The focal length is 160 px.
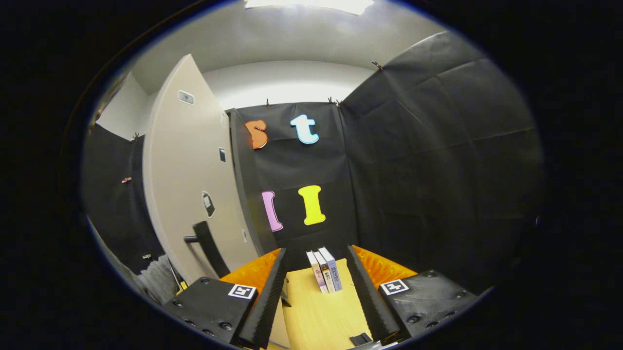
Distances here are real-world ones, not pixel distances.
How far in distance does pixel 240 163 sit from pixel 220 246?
0.308 metres

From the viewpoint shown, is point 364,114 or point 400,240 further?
point 364,114

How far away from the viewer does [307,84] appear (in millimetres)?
1200

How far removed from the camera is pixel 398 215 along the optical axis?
0.751 metres

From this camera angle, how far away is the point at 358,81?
136.5 centimetres

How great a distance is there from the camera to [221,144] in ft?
1.106

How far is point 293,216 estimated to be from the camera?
97.4 cm

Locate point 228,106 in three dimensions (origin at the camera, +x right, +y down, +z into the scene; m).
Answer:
(-0.675, -0.658, 0.988)

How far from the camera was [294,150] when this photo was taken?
104.8cm

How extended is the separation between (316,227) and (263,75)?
1.558 meters

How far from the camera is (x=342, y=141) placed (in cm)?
115.2

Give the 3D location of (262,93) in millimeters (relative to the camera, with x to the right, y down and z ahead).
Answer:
(-420, -816, 1080)

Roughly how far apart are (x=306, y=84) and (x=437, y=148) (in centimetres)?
123.5

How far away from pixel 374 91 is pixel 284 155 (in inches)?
30.59

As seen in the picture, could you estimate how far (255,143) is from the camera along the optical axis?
3.171 feet

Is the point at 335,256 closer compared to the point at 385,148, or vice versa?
the point at 385,148

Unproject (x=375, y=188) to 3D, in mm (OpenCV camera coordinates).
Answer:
(388, 71, 917)

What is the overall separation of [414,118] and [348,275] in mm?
948

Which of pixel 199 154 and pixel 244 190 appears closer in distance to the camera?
pixel 199 154

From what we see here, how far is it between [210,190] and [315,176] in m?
0.847

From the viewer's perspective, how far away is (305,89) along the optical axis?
46.65 inches

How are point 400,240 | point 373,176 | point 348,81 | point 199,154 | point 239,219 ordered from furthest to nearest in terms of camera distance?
1. point 348,81
2. point 373,176
3. point 400,240
4. point 239,219
5. point 199,154

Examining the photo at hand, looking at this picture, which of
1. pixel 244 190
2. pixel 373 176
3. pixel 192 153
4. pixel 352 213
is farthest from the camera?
pixel 352 213
